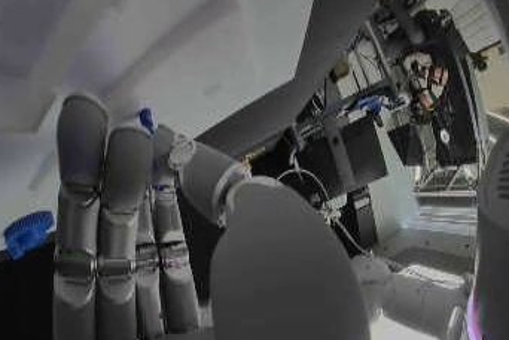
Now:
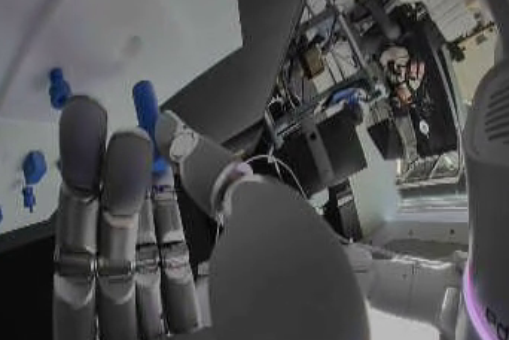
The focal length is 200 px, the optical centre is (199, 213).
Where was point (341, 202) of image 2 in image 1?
[358, 205]
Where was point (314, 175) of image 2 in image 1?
[335, 179]
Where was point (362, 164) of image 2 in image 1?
[382, 171]
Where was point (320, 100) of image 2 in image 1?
[344, 105]
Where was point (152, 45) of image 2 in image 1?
[224, 85]
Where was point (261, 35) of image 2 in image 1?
[308, 69]
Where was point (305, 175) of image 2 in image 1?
[327, 179]
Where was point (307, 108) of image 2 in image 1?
[330, 111]
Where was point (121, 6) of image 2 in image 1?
[211, 58]
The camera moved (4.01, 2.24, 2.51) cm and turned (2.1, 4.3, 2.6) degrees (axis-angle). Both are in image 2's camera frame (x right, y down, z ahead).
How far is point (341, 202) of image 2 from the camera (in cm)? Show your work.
Same point in image 1: (358, 205)
Lens distortion: too large to triangulate
Depth by eye ~ 265.1 cm
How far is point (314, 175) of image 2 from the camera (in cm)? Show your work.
Same point in image 1: (335, 179)
Lens distortion: too large to triangulate
Depth by eye ~ 99.7 cm
